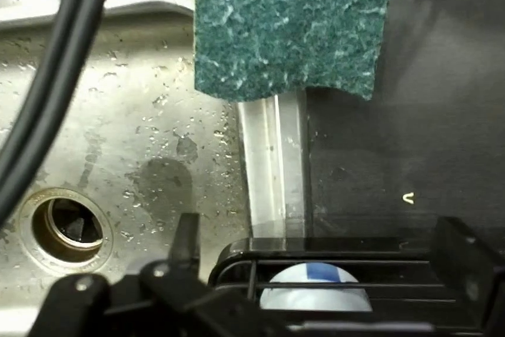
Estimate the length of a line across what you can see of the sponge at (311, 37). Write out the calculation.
Real span ≈ 10.6 cm
Opposite edges: (194, 37), (382, 37)
Apparent span = 382 - 194 = 188 px
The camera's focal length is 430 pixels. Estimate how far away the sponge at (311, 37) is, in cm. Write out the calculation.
Depth = focal length · real span / apparent span = 430 · 10.6 / 188 = 24.2 cm
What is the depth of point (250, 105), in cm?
29.8
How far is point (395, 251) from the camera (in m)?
0.270
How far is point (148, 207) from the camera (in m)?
0.488
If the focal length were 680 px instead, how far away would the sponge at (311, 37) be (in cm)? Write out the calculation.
Depth = focal length · real span / apparent span = 680 · 10.6 / 188 = 38.3 cm
